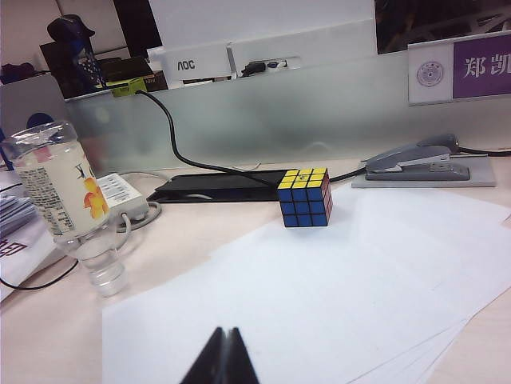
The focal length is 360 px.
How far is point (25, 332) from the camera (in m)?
0.402
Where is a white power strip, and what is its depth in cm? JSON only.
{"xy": [123, 198], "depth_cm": 57.5}
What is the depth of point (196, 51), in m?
0.861
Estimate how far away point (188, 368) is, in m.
0.314
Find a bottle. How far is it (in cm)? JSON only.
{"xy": [45, 152], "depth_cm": 34.5}
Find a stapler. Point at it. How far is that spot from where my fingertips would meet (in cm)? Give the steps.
Where the fingertips would meet: pixel (226, 332), depth ≈ 9.6 cm
Stapler: pixel (425, 160), depth ≈ 50.2 cm
Ahead = object depth - fingertip depth = 50.2 - 9.6 = 40.6 cm
Right of the fingertips ≈ 23.6 cm
Down from the fingertips ≈ -7.9 cm
Distance = √(ahead² + right² + down²) = √(40.6² + 23.6² + (-7.9)²) = 47.6 cm
